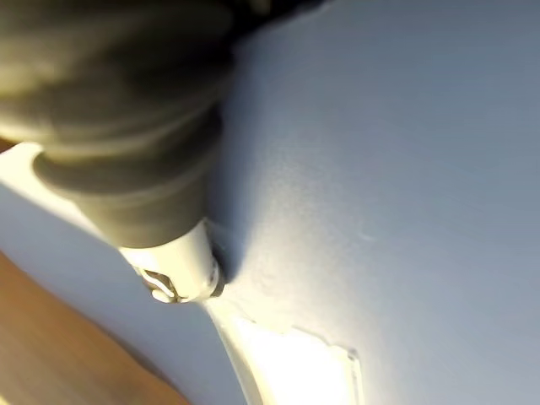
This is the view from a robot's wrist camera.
Prompt: Give me the range from the camera to point column 210, row 245.
Response: approximately 4.1 inches

Prompt: Give me the range from the camera to point column 402, row 359.
Response: approximately 5.8 inches

Prompt: Give me the range from the camera to point column 413, row 41.
Response: approximately 2.2 inches

Prompt: Give me the range from the camera to point column 45, row 157.
Response: approximately 2.4 inches

Prompt: Give me the range from the camera to point column 128, row 217.
Response: approximately 2.8 inches

